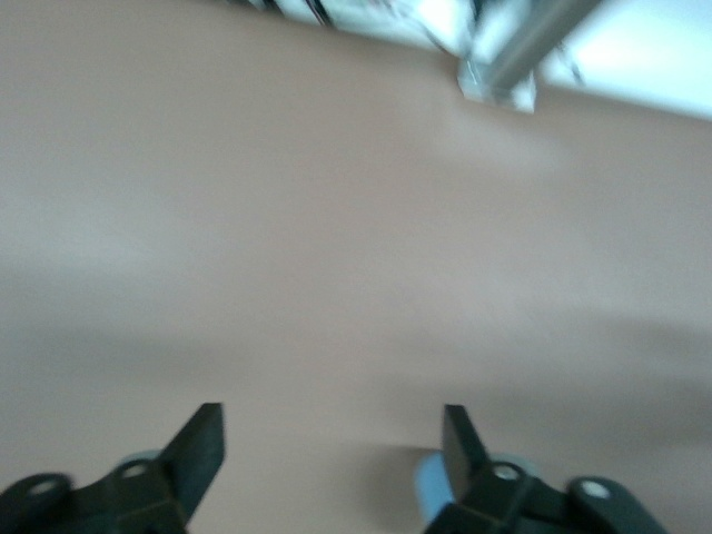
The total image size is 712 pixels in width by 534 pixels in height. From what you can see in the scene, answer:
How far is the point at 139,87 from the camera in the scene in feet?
1.340

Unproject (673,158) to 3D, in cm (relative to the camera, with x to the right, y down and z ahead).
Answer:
(34.7, -12.5, 47.2)

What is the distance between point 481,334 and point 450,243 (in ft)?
0.318

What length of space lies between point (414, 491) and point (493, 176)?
0.325 m

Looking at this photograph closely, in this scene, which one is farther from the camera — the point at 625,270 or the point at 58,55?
the point at 625,270

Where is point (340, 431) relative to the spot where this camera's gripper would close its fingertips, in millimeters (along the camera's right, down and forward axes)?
(-7, 91, 249)

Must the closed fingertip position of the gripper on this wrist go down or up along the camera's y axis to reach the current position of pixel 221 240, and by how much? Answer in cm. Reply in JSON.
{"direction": "up", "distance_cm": 9.2}

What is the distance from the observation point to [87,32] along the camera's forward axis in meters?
0.406

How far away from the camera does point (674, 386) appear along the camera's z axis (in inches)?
17.95

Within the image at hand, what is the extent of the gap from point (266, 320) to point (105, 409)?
16.5 cm

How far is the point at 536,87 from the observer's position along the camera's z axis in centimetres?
45.8

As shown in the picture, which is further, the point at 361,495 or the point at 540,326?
the point at 540,326

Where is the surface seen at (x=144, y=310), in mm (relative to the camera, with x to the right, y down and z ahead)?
(-200, 36, 398)

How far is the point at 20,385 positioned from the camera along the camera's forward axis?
38.3 cm

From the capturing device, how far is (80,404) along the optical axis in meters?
0.388

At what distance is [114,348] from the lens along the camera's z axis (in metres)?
0.393

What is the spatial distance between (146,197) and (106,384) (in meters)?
0.176

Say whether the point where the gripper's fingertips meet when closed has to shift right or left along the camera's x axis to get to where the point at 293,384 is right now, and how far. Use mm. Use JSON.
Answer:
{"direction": "left", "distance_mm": 53}

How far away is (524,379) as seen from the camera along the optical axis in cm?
43.7

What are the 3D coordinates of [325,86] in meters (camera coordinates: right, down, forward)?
(-0.034, -0.186, 0.430)

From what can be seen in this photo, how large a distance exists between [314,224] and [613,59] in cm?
36.9

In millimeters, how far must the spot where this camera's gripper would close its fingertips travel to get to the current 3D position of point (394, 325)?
264

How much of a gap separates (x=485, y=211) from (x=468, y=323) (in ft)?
0.377

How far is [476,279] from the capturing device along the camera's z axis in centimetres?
43.6

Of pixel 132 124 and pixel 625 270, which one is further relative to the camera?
pixel 625 270
